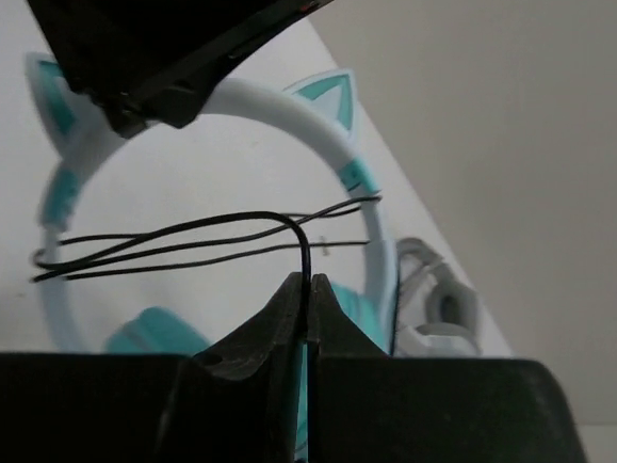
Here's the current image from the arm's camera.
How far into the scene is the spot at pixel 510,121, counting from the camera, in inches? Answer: 26.3 inches
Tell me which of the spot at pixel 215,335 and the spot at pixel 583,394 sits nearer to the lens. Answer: the spot at pixel 215,335
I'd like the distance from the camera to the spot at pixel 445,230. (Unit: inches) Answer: 32.6 inches
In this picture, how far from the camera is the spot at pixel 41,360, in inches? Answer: 1.4 inches
